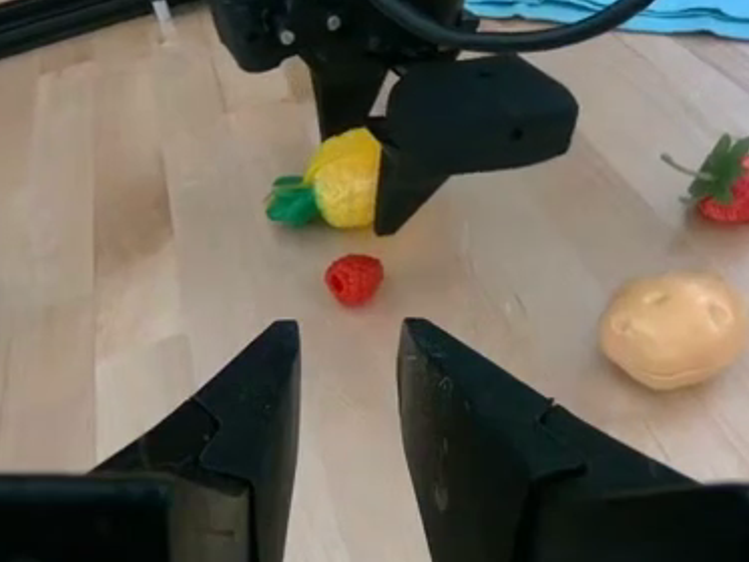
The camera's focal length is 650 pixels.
Input: Right or left: which direction should I push the potato at pixel 677,316 to widen its gap from the photo's centre line?
(a) right
(b) left
Output: a
Input: When the potato at pixel 677,316 is dragged toward the photo's centre, which side of it leads, left or right?
(a) left
(b) right
Output: a
Input: Suppose you trimmed away the right half of the picture. Would most of the strawberry at pixel 735,197 remain?
(a) no
(b) yes
Output: a
